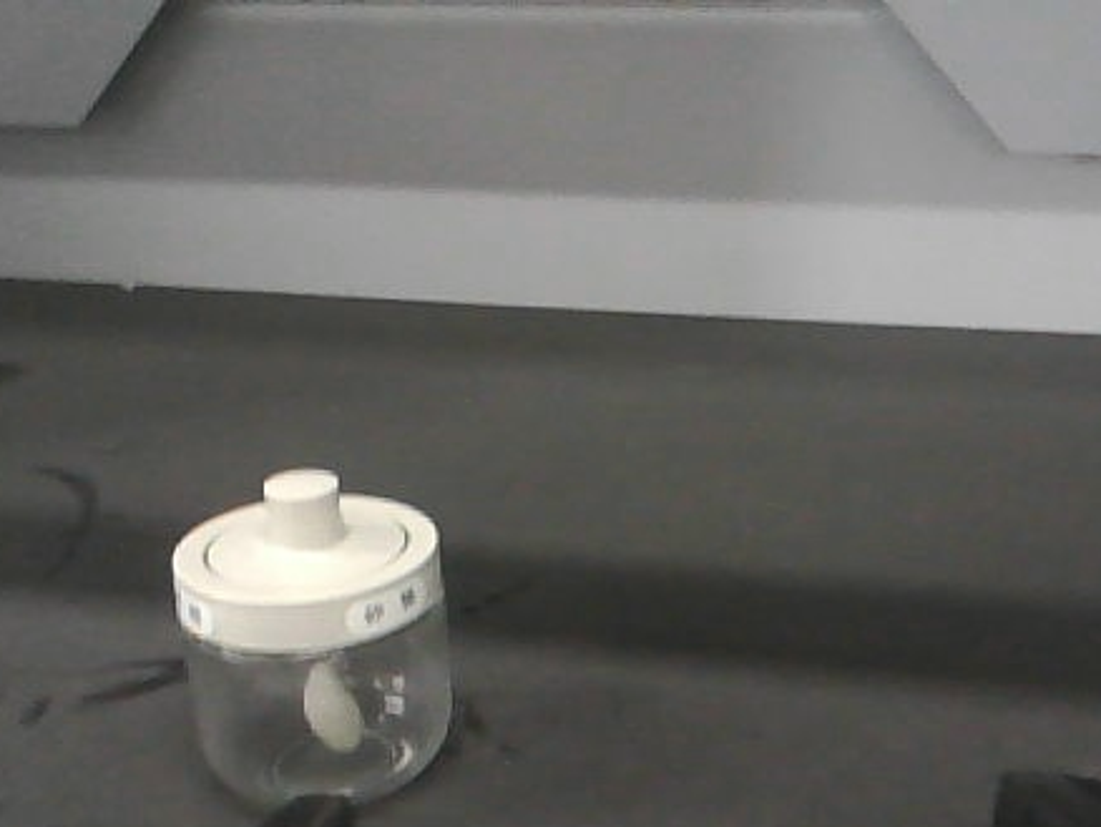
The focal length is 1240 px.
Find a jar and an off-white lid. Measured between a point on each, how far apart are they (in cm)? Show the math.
Jar: at (310, 614), depth ≈ 36.6 cm
Off-white lid: at (317, 566), depth ≈ 38.0 cm
Gap across the image ≈ 1.4 cm
Depth gap = 38.0 − 36.6 = 1.4 cm
Distance = √(gap across the image² + depth gap²) = √(1.4² + 1.4²) = 2.0 cm
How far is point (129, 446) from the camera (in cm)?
71.2
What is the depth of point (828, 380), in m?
0.822
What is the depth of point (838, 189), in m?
0.930
